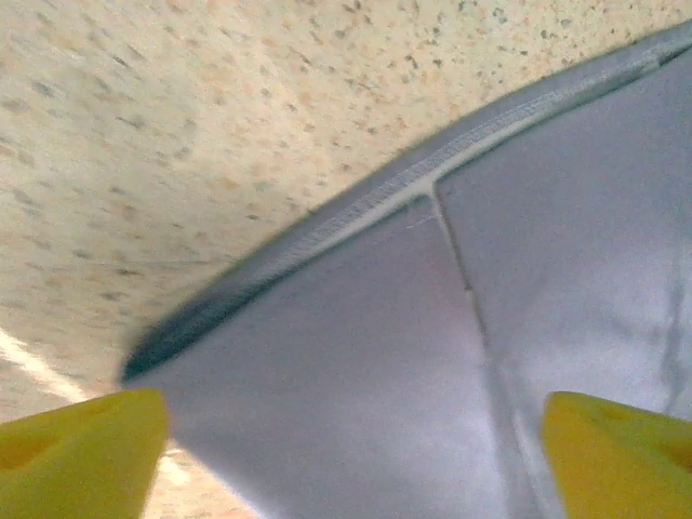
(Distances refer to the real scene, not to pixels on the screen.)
<question>How far is the spot at pixel (609, 221) located from the spot at pixel (653, 82)? Tell me briefly.</question>
<answer>Approximately 6.5 cm.</answer>
<question>What's the camera depth reading for the spot at pixel (653, 82)? Tell me briefly.</question>
<answer>It's about 19.2 cm away.</answer>
<question>Is it the case that the spot at pixel (570, 203) lies farther from the camera than the spot at pixel (39, 264)? Yes or no?</question>
<answer>Yes</answer>
<question>I'd like the distance from the camera to the spot at pixel (609, 221). Tell me briefly.</question>
<answer>I'd say 20.7 cm.</answer>
<question>how far is it the spot at pixel (54, 68) to the spot at pixel (39, 264)
Tell me briefly.</question>
<answer>It comes to 5.0 cm.</answer>
<question>Which sits further from the lens, the spot at pixel (410, 298) or the spot at pixel (54, 68)? Tell me briefly.</question>
<answer>The spot at pixel (410, 298) is more distant.</answer>
<question>What is the Euclidean distance between the spot at pixel (410, 298) and the spot at pixel (111, 115)? Tell me briefly.</question>
<answer>The distance is about 11.8 cm.</answer>
